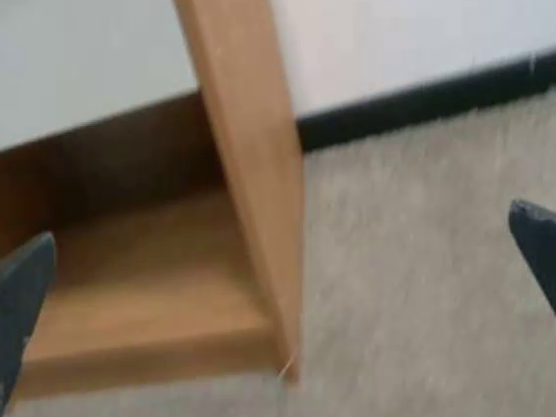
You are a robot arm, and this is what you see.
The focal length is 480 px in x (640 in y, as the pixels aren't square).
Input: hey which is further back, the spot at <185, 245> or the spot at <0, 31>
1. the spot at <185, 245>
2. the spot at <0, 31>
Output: 1
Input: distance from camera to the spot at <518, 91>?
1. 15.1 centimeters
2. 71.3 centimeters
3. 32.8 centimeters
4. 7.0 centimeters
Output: 2
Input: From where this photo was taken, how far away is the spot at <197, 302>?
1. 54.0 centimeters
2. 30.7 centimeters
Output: 1
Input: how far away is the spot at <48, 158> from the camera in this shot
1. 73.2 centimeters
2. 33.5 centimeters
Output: 1
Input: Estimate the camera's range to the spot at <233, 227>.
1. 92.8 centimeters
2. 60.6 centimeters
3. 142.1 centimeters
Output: 2
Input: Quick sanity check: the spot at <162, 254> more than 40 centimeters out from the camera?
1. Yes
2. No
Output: 1
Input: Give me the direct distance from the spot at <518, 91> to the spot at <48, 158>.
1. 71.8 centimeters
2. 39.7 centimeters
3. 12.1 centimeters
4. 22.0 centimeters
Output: 1
